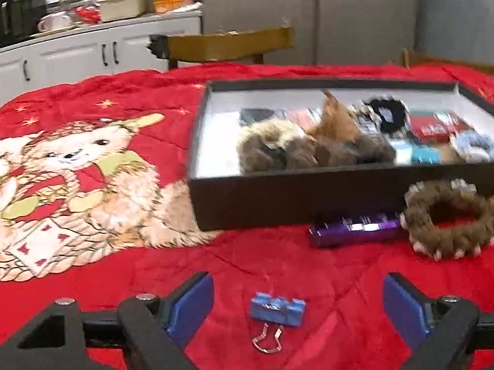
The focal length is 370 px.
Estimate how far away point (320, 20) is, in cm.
138.3
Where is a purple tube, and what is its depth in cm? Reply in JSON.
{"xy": [354, 230], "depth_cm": 23.1}
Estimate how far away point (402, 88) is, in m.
0.438
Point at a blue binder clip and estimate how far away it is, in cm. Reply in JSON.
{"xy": [276, 311], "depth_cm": 17.8}
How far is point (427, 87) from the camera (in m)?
0.443
